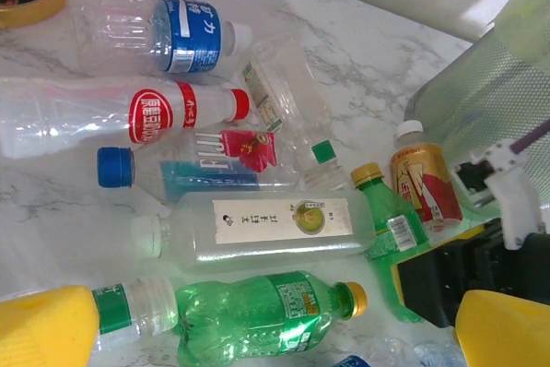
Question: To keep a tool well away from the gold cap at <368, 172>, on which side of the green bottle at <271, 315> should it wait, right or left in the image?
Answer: left

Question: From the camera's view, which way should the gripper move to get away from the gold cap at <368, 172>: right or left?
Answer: left

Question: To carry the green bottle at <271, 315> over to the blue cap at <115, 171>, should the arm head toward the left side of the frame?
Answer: yes

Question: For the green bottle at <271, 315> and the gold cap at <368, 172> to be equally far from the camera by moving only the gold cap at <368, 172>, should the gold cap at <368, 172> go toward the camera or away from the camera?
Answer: toward the camera

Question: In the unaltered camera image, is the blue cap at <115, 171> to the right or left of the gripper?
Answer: left

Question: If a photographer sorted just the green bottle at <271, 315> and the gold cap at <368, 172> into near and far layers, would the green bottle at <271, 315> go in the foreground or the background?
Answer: the foreground

